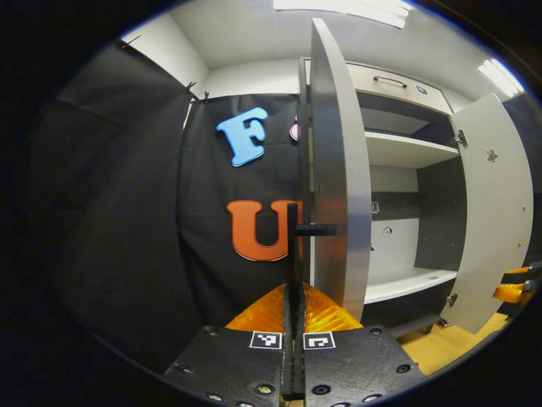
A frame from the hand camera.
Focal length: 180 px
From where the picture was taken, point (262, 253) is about 70.9 centimeters away.
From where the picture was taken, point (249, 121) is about 77.8 centimeters away.
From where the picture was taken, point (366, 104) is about 35.9 centimeters away.
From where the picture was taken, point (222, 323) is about 69.1 centimeters away.
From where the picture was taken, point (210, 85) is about 96.7 centimeters away.
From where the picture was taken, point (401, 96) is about 28.3 centimeters away.
